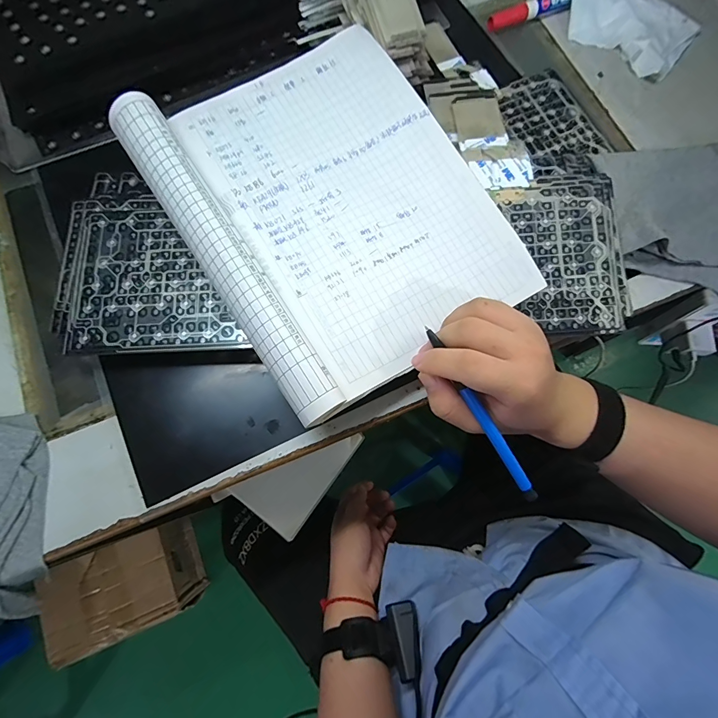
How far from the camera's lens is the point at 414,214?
0.315m

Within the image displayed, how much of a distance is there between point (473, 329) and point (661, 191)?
0.930 ft

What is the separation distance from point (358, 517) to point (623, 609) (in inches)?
11.62

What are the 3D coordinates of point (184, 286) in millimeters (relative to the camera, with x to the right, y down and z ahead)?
(-141, -58, 307)

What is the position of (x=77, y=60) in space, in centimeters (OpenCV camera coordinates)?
(-25.8, -27.3, 35.1)

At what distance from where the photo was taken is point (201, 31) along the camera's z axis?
1.196 feet

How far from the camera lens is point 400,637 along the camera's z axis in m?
0.410

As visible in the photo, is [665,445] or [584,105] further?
[584,105]

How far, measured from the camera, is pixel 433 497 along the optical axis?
109.0 centimetres

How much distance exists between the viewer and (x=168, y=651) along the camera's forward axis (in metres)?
1.211

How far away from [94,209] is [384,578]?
499 millimetres

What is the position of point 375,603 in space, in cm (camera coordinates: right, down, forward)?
(1.9, 29.2, 45.6)

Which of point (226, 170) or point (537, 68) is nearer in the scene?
point (226, 170)

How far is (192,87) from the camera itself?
395 mm

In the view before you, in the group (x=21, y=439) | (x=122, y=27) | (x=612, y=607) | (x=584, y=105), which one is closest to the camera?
(x=612, y=607)

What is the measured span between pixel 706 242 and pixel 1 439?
62.3 centimetres

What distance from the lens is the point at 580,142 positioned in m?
0.382

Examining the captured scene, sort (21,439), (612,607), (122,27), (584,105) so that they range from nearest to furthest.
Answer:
(612,607) < (21,439) < (122,27) < (584,105)

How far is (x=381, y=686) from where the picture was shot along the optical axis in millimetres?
386

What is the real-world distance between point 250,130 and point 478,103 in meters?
0.206

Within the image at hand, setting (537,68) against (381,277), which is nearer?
(381,277)

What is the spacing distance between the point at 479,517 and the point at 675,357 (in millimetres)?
558

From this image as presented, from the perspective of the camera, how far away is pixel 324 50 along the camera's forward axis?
0.344m
